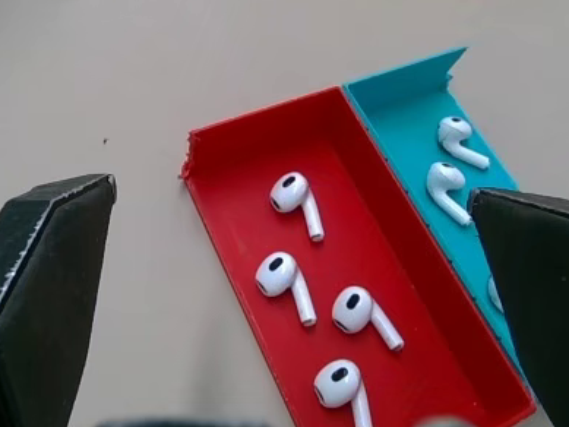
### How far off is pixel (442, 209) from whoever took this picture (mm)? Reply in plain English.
The camera's distance to pixel (442, 209) comes out to 249 mm.

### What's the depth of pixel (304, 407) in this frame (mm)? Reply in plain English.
The distance between the lens and pixel (304, 407) is 204 mm.

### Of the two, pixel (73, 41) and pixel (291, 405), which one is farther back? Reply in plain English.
When pixel (73, 41) and pixel (291, 405) are compared by camera distance, the farther is pixel (73, 41).

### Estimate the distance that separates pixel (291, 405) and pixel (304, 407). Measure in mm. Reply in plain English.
Between pixel (291, 405) and pixel (304, 407), the distance is 5 mm.

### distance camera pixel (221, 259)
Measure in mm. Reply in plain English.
Pixel (221, 259) is at a depth of 222 mm.

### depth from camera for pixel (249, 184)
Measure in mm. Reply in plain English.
Seen from the camera, pixel (249, 184) lies at a depth of 240 mm.

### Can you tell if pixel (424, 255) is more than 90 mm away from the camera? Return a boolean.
true

